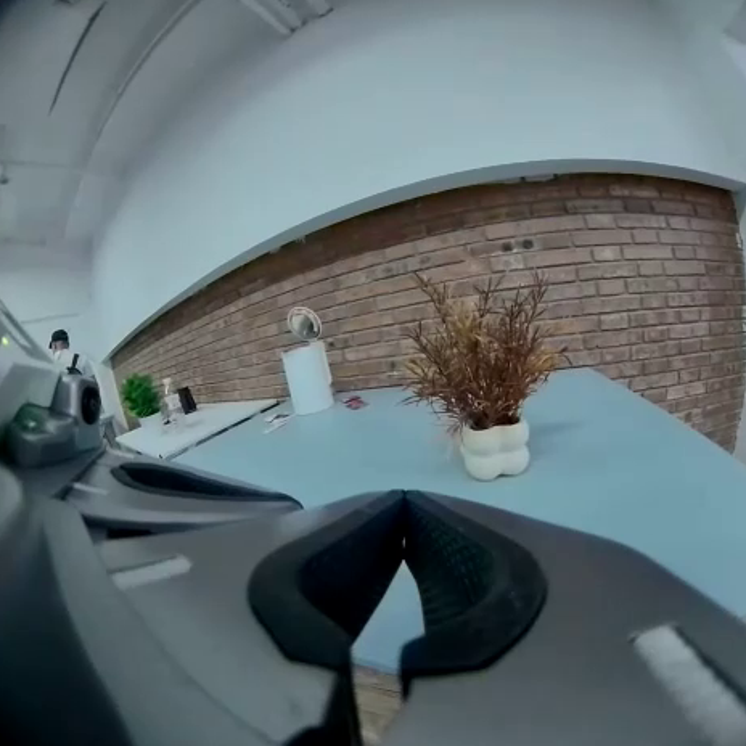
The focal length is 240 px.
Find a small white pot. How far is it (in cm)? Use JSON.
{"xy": [492, 452], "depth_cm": 29.3}
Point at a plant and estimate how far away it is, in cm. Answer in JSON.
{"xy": [486, 354], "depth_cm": 25.3}
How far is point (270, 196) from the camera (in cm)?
74.3
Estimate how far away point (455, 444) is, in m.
0.421
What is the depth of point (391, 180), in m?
0.634
